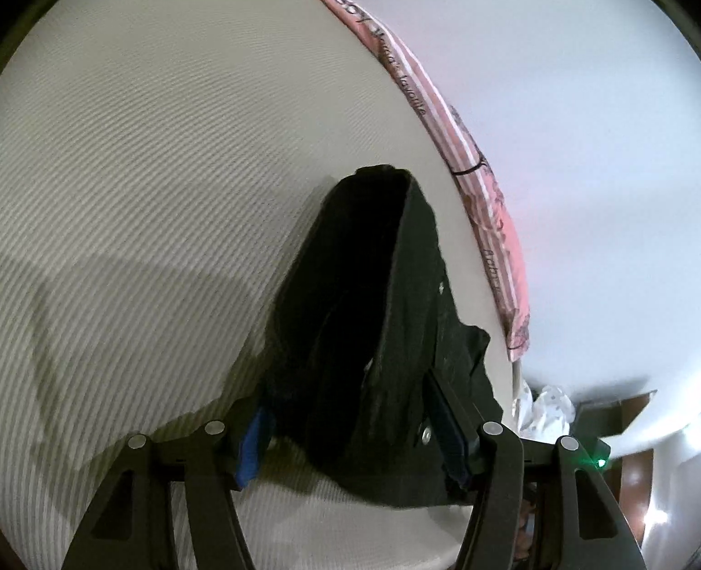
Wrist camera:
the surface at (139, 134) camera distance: 0.09 m.
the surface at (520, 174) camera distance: 0.56 m.
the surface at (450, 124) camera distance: 0.38 m.
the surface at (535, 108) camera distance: 0.43 m.
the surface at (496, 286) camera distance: 0.61 m.
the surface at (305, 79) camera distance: 0.19 m.
